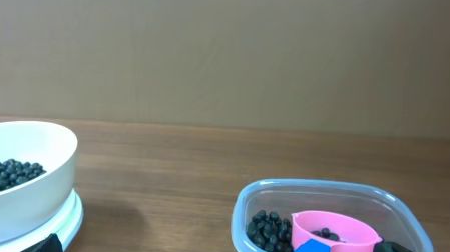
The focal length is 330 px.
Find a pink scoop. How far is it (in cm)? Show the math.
Location: (352, 249)
Edge pixels: (292, 241), (381, 241)
Size in the image = 381 − 292 = 89 px
Actual size ≈ 7.4 cm
Distance from the camera = focal length × actual size ÷ size in the image = 330 × 7.4 ÷ 89 = 27.4 cm
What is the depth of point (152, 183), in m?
0.459
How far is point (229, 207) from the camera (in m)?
0.413
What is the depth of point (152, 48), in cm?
58.9
